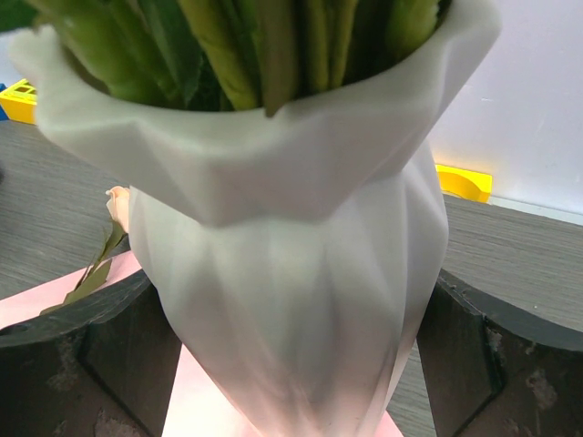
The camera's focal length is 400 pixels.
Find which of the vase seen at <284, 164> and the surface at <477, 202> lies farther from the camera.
the surface at <477, 202>
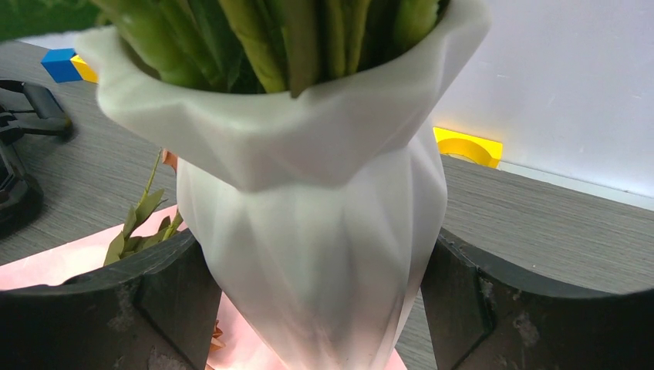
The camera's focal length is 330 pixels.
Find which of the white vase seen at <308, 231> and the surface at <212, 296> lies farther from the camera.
the surface at <212, 296>
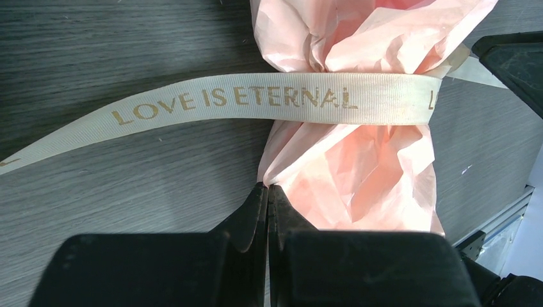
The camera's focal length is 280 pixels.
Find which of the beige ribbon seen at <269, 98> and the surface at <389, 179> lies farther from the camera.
the surface at <389, 179>
